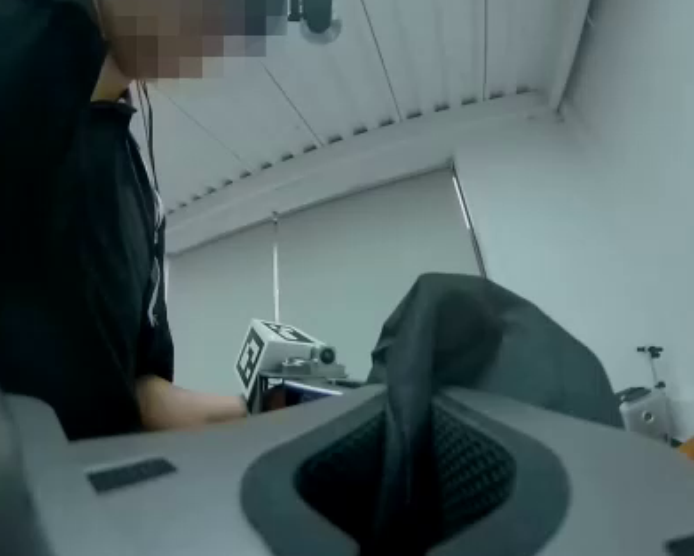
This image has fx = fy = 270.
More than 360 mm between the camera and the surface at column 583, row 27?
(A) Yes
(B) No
A
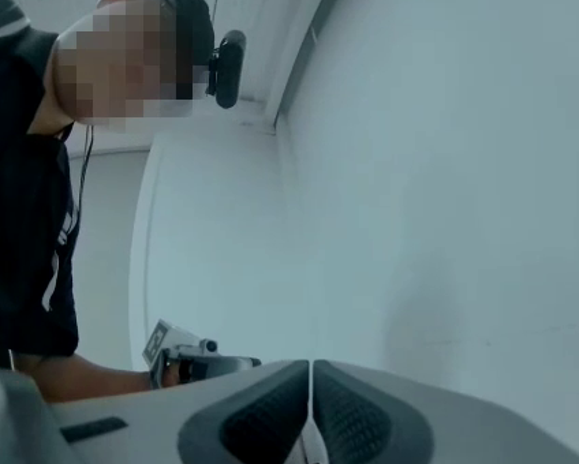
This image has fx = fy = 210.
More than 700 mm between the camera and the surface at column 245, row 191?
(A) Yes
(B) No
A
